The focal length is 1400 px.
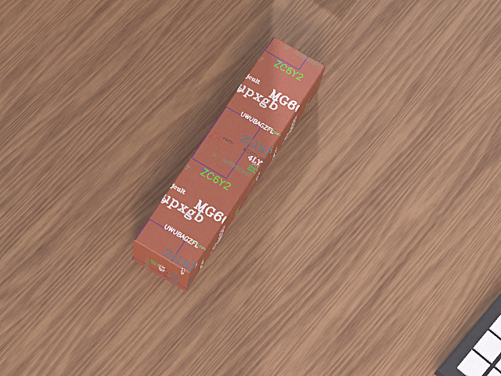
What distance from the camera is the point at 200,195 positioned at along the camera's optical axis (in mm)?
961

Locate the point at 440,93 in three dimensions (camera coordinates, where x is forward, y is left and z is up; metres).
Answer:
(1.057, -0.143, 0.071)

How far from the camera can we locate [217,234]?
961 mm

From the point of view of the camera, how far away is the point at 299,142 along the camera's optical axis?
1028 millimetres

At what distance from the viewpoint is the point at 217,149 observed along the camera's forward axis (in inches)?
38.45

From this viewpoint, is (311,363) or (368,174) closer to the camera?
(311,363)

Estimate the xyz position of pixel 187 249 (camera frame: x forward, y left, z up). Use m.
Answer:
(0.944, 0.042, -0.041)

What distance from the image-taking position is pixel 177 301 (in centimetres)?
96.8

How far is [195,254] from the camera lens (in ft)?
3.094

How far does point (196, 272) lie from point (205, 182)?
6.3 cm

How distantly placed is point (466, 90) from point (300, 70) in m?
0.137

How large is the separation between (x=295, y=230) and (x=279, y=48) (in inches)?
5.21

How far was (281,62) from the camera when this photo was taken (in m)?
1.010

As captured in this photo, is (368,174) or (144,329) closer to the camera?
(144,329)

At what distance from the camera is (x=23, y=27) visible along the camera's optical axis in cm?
104.2

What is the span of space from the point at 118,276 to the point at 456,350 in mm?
238
